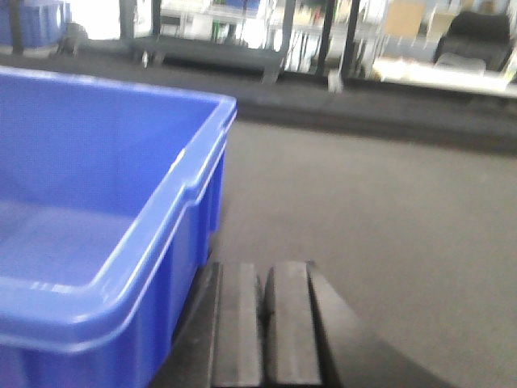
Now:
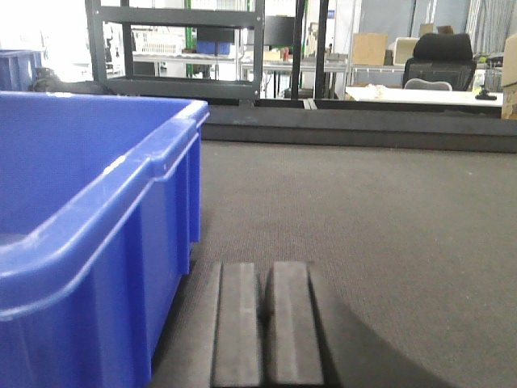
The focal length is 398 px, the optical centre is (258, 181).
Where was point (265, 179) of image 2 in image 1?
[282, 166]
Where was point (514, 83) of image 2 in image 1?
out of view
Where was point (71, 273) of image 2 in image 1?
[126, 312]
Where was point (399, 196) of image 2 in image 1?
[410, 197]
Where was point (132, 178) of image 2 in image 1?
[171, 210]
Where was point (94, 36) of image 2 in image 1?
out of view
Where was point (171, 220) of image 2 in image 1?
[195, 221]
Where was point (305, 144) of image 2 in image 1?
[325, 129]
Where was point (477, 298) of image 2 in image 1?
[468, 313]
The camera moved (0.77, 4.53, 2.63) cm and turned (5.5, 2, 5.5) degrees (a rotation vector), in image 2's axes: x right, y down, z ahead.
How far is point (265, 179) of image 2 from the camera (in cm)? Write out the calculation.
In image 1: (282, 166)
Lens distortion: small
Corrected for the turn = (282, 166) rotated by (-5.5, -2, -5.5) degrees = (268, 203)
Shift in y = 203 - 179 = 24 px
Pixels from centre = 203 - 181 = 22 px
Depth = (focal length * move down - pixels from centre * move ahead) / shift = (398 * 4.53 - 22 * 2.63) / 24 = (1802.94 - 57.86) / 24 = 1745.08 / 24 = 72.7 cm
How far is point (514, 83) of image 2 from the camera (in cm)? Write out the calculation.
In image 1: out of view, so can't triangulate
Depth by eye: about 111.2 cm
